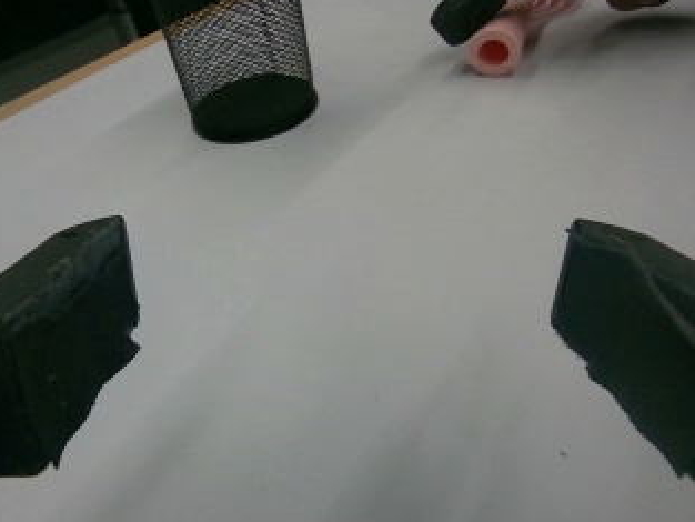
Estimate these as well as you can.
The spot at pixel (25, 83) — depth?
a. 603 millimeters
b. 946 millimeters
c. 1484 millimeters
c.

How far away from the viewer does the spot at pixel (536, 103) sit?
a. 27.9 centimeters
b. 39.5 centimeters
a.

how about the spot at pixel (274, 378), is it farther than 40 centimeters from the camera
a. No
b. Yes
a.

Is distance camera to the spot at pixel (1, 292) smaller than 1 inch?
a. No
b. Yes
a.

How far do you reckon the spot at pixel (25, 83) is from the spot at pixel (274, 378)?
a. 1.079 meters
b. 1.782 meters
b.

